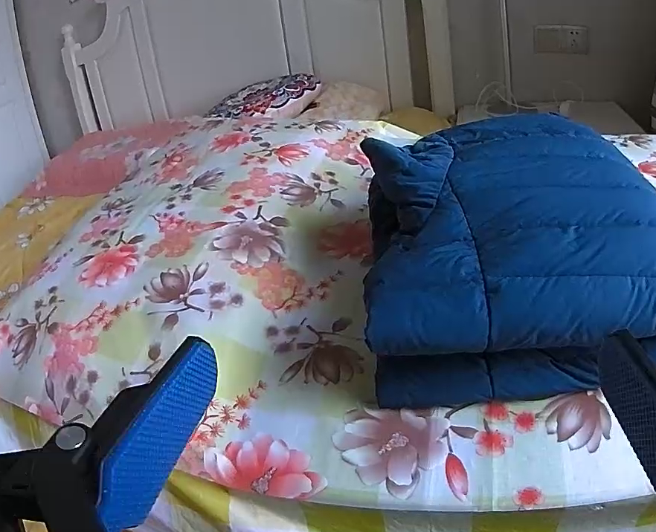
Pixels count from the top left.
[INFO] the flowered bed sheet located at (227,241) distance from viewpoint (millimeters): 474
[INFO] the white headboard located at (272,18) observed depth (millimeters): 1296
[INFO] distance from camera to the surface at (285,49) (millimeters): 1347
